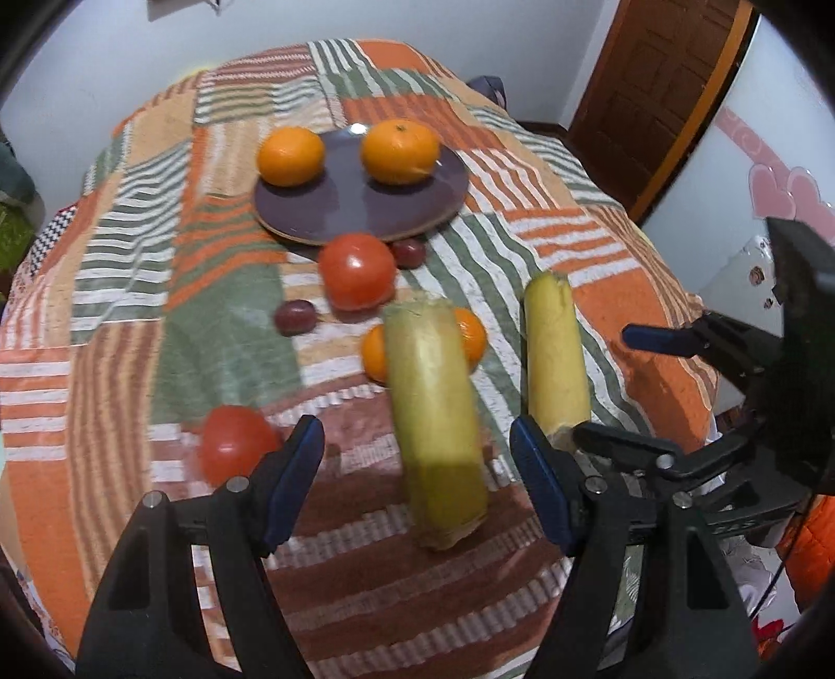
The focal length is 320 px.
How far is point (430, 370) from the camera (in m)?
0.131
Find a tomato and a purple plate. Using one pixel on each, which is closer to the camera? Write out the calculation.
Tomato: at (358, 272), depth: about 17.4 cm
Purple plate: at (355, 209), depth: about 24.7 cm
Compare the depths: 17.4 < 24.7
Answer: tomato
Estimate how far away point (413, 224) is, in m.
0.227
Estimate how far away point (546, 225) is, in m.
0.264
